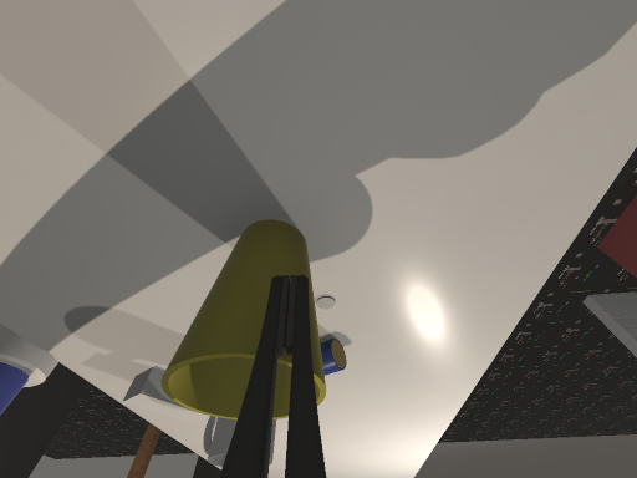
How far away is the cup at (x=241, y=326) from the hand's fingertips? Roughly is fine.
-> 0.03 meters.
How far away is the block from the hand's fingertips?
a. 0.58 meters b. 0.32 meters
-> b. 0.32 meters
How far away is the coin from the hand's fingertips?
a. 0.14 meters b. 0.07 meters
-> a. 0.14 meters
